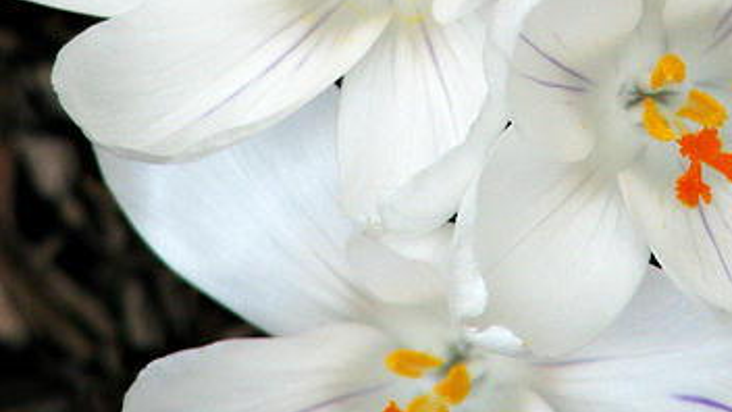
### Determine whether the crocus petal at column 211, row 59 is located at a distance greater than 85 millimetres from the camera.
Yes

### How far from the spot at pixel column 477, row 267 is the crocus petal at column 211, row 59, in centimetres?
~3.5 centimetres

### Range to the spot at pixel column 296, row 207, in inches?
~7.9 inches

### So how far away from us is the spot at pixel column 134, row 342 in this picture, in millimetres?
~243 millimetres

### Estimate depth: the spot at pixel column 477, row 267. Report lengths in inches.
~6.7 inches

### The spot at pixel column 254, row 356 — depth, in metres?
~0.195 metres

